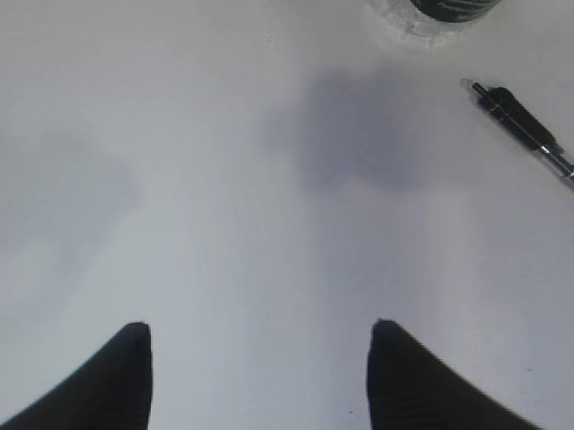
Input: On which side, left or right, of the fingers is the bottle?
Output: right
Input: Please report the distance between the fingertips and the black pen. Give it in metres. Just the number.
Output: 0.237
Input: Still short of the bottle after the jaws advance 0.1 metres straight ahead? True or false?
Output: True.
